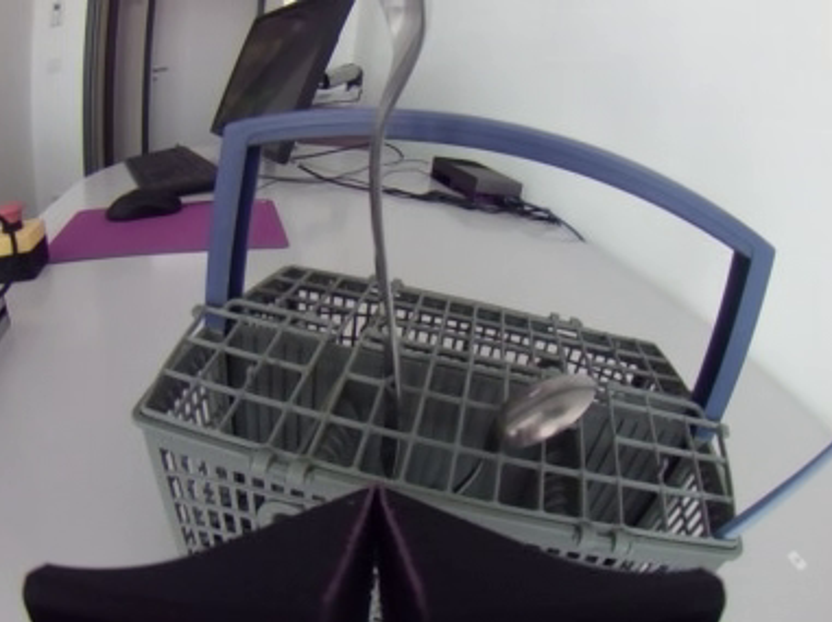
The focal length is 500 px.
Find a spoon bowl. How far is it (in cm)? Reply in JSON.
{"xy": [547, 409], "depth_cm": 14.9}
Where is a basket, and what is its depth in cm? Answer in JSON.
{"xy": [269, 415], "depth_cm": 16.3}
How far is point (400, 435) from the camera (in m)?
0.157
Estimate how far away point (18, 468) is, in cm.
26.4
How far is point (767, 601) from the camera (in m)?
0.234
